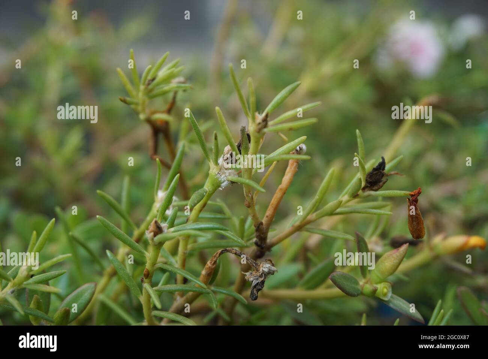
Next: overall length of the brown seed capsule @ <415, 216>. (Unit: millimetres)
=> 12mm
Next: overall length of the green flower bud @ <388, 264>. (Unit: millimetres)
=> 13mm
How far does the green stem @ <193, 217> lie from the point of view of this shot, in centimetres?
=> 14.6cm
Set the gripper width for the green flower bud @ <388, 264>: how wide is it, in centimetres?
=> 0.5cm
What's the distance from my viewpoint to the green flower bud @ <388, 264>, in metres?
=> 0.152m
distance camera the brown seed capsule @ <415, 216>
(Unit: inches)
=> 5.8in
